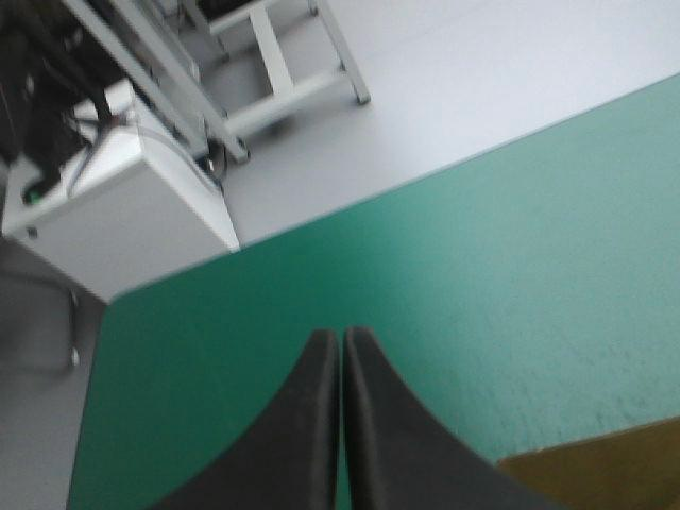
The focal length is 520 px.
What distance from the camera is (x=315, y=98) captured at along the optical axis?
211.8 centimetres

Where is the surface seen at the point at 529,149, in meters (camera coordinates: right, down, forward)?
(0.214, -0.088, 0.584)

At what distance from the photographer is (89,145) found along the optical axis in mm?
1381

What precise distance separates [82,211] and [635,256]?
49.36 inches

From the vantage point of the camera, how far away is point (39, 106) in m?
1.271

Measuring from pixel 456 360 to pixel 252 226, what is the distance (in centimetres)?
135.7

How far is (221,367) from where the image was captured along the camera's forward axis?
21.83 inches

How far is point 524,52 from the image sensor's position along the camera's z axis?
5.890ft

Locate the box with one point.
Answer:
(606, 468)

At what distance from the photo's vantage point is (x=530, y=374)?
1.424 feet

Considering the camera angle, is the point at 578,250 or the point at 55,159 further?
the point at 55,159

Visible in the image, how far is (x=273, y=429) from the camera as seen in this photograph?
0.254 feet

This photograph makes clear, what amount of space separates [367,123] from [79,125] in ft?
3.064

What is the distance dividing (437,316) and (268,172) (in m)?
1.490

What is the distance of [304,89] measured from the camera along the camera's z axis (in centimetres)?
204.8

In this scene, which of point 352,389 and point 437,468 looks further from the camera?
point 352,389

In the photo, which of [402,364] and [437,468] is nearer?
[437,468]

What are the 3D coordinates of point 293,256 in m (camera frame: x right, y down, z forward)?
(-0.050, 0.033, 0.617)
